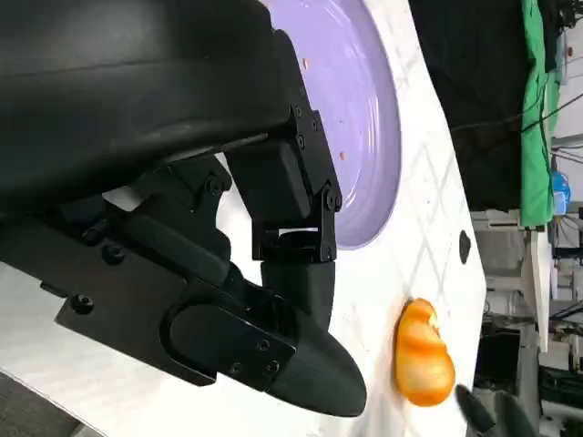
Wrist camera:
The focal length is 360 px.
From the lens, pixel <403, 315> is about 0.403 meters away.
